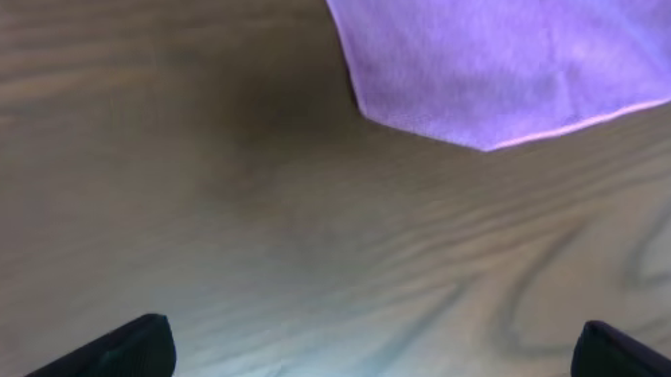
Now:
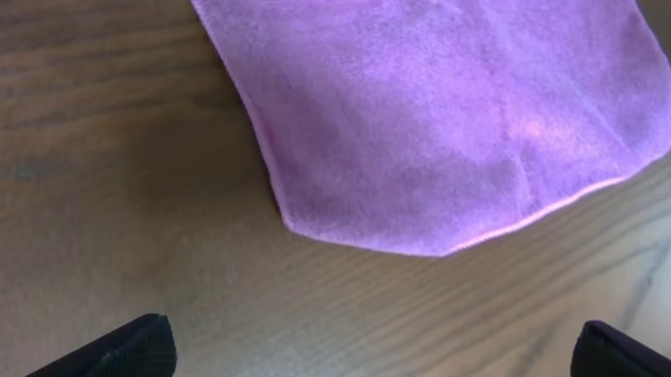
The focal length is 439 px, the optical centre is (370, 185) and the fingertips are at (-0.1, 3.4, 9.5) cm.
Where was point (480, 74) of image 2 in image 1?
[531, 2]
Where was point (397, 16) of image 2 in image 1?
out of view
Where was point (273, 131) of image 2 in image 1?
[354, 38]
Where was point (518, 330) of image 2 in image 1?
[551, 221]
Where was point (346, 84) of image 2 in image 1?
[414, 5]
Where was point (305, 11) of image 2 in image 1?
out of view
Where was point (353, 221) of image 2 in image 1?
[413, 110]
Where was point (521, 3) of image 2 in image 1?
out of view
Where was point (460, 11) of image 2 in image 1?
out of view
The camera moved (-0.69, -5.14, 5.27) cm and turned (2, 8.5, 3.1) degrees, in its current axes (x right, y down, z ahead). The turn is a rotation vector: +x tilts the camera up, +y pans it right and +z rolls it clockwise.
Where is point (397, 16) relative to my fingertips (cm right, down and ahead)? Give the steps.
Same point in image 1: out of view, so can't triangulate
Depth ≈ 24.1 cm
Right of the camera = (x - centre x) * depth / focal length = (397 - 370) * 24.1 / 439 = 1.5 cm
Down from the camera = (y - centre y) * depth / focal length = (16 - 185) * 24.1 / 439 = -9.3 cm
From the fingertips = (right, down, depth) - fingertips = (1.5, -9.3, 24.1) - (-0.1, 3.4, 9.5) = (1.6, -12.7, 14.6) cm
Would closing now pinch that exact spot? no
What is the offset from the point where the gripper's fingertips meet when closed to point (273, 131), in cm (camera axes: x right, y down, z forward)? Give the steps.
Same point in image 1: (354, 38)
Lens distortion: small
Without the rotation = (354, 38) rotated by (-2, -8.5, -3.1) degrees = (281, 55)
Disparity in y = 55 - 131 = -76 px
Pixels from centre = 55 - 185 = -130 px
Depth = (focal length * move down - pixels from centre * move ahead) / disparity = (439 * (-5.14) - (-130) * 5.27) / (-76) = (-2256.46 - (-685.1)) / (-76) = -1571.36 / (-76) = 20.7 cm
Right of the camera = (x - centre x) * depth / focal length = (273 - 370) * 20.7 / 439 = -4.6 cm
Down from the camera = (y - centre y) * depth / focal length = (131 - 185) * 20.7 / 439 = -2.5 cm
From the fingertips = (right, down, depth) - fingertips = (-4.6, -2.5, 20.7) - (-0.1, 3.4, 9.5) = (-4.5, -5.9, 11.2) cm
Would closing now pinch that exact spot? no
